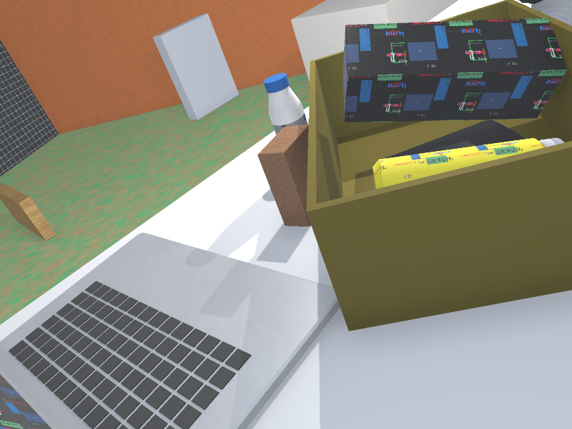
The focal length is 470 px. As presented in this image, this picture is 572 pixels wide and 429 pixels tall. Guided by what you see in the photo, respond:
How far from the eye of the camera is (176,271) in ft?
1.678

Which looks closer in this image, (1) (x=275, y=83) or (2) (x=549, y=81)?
(2) (x=549, y=81)

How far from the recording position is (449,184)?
302 mm

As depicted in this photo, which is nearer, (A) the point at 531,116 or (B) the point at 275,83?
(A) the point at 531,116

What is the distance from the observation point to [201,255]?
52.3 cm

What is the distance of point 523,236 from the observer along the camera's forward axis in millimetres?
321

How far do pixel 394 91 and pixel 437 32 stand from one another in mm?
76

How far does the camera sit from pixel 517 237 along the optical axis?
0.322 metres

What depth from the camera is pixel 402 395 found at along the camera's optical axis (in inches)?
12.50

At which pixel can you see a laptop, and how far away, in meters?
[158,344], 0.421 meters

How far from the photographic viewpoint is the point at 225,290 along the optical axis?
45.6cm

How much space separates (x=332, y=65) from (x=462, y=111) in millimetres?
202

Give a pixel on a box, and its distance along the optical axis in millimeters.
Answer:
[288,173], 488 millimeters

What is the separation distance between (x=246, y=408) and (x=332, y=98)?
1.480 feet

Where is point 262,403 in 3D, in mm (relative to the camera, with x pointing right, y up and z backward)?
(-17, -138, -342)

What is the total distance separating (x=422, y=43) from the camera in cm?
47.4

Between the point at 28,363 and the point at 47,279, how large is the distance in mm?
1735

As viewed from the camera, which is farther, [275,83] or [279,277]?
[275,83]

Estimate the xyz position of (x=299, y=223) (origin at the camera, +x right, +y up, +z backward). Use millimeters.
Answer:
(15, -11, -527)
